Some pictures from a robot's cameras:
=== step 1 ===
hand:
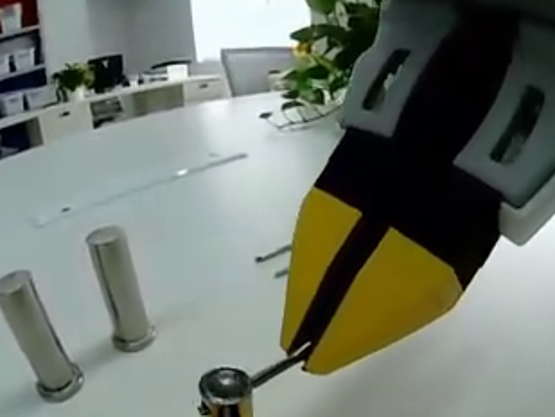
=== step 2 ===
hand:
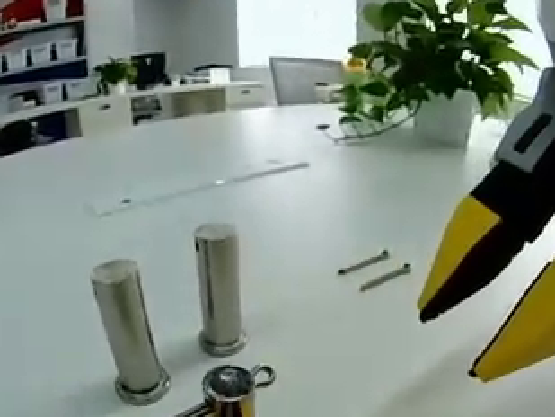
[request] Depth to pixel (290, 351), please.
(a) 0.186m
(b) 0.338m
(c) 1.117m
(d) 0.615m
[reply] (a)
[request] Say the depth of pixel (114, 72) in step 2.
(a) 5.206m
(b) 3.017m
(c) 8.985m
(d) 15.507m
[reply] (b)
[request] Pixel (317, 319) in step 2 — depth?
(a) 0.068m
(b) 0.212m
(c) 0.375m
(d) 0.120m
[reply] (b)
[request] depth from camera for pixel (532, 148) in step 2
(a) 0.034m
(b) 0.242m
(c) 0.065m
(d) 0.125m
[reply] (d)
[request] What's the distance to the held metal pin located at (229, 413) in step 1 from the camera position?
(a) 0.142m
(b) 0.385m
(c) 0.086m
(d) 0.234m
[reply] (c)
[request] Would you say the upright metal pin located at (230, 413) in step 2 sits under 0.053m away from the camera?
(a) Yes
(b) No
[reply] (b)
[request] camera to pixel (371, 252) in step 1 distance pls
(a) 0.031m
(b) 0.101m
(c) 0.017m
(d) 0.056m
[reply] (b)
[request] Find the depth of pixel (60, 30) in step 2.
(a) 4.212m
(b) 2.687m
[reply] (a)
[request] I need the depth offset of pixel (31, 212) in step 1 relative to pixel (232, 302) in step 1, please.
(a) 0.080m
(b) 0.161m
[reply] (b)
